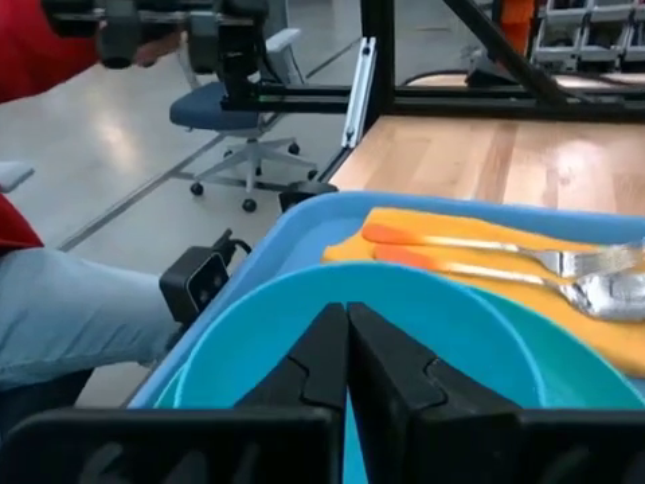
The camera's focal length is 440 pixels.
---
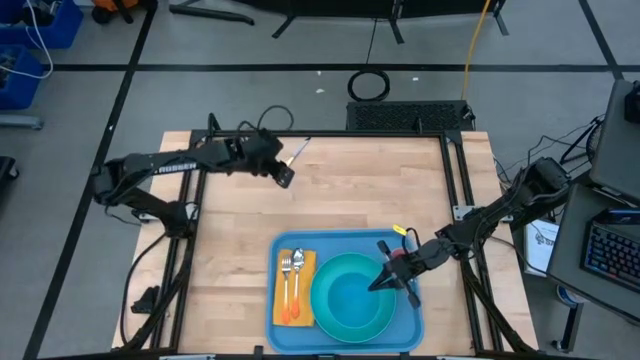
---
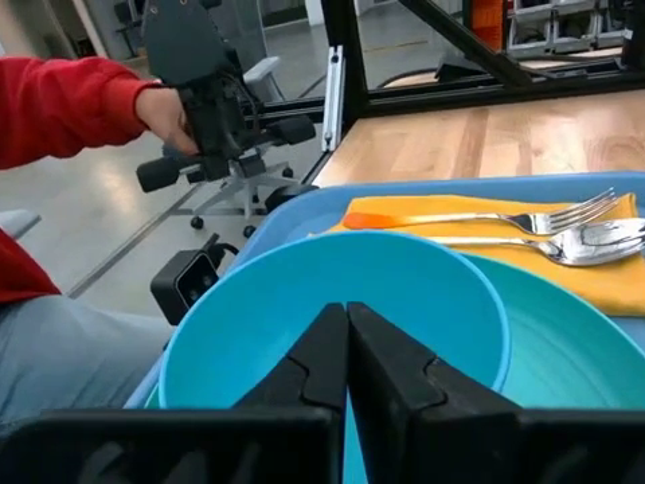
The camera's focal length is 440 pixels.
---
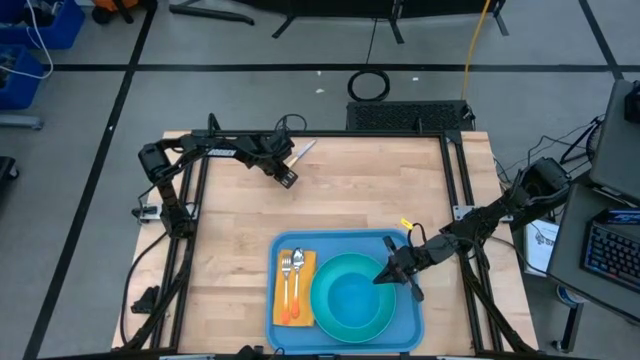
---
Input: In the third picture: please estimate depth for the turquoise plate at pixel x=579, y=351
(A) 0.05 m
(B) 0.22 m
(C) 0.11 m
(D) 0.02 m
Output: (B)
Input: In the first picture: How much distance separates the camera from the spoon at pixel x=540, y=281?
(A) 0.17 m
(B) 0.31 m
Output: (B)
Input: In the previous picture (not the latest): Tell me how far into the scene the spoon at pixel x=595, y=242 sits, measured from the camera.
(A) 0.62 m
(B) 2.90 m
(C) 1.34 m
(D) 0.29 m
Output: (D)
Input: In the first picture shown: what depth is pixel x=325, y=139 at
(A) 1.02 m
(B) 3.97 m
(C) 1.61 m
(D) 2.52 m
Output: (D)
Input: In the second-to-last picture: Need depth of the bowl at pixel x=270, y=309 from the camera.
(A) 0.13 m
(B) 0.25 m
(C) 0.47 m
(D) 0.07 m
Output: (B)
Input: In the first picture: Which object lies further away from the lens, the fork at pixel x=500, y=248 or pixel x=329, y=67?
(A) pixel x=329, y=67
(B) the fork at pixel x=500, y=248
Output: (A)
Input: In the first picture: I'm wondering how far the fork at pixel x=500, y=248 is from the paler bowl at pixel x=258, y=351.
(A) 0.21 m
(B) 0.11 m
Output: (A)
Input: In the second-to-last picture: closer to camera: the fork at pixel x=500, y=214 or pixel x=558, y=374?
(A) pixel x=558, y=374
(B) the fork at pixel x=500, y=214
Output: (A)
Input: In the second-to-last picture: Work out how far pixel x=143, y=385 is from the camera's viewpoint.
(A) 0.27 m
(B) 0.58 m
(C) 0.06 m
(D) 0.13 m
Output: (A)
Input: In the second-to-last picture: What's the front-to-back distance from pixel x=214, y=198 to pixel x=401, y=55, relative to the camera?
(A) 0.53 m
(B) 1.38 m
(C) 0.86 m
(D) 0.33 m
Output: (B)
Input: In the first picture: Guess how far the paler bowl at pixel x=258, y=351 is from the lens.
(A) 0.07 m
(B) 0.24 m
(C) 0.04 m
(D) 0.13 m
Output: (B)
